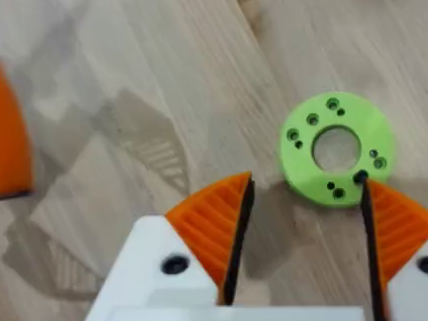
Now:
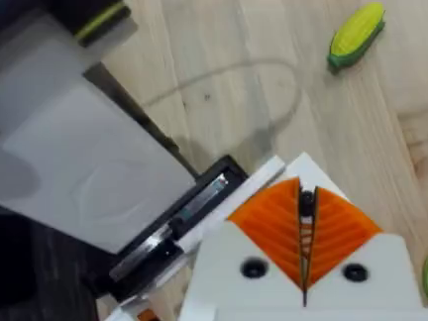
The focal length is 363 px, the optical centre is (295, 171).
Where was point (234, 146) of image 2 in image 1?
[27, 55]
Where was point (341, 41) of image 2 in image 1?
out of view
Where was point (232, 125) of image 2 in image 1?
[21, 28]
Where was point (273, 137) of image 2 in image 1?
[73, 32]
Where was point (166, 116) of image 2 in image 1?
out of view
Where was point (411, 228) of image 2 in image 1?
[258, 101]
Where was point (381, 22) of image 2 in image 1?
out of view
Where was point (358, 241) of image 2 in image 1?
on the gripper
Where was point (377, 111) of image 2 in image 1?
out of view
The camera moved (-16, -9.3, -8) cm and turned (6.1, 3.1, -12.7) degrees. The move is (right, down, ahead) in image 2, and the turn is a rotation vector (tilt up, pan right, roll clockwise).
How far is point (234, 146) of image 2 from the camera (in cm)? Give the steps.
Same point in image 1: (27, 55)
Lens distortion: small
Without the rotation = (27, 55) rotated by (-6.1, -3.1, 12.7) degrees = (35, 35)
Disparity in x = 35 - 234 = -199 px
Pixels from centre = 35 - 295 = -260 px
Depth = (focal length × move right - pixels from centre × move ahead) / disparity = (363 × (-16) - (-260) × (-8)) / (-199) = (-5808 - 2080) / (-199) = -7888 / (-199) = 39.6 cm
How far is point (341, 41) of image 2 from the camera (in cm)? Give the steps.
Same point in image 1: out of view, so can't triangulate
Depth ≈ 38.9 cm
